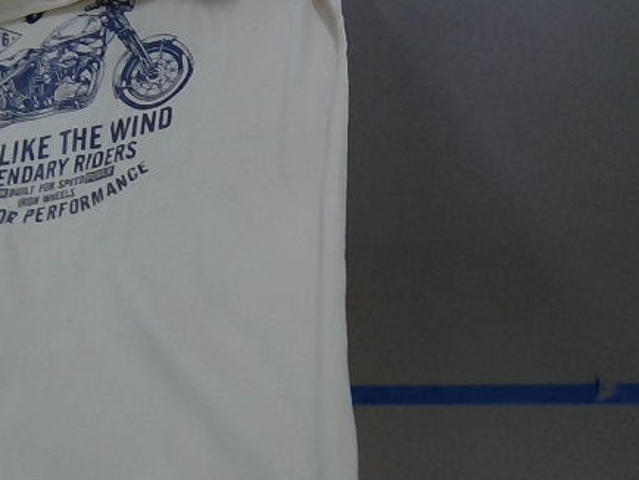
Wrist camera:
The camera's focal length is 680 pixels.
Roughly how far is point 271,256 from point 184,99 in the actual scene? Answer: 11.0cm
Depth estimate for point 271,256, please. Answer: Point 271,256 sits about 33.1cm away.
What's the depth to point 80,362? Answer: Depth: 33.1cm.
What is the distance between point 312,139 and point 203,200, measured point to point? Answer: Looks like 6.4cm.
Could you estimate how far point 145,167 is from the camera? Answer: Estimated at 36.3cm.
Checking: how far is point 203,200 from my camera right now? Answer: 34.6cm or so.
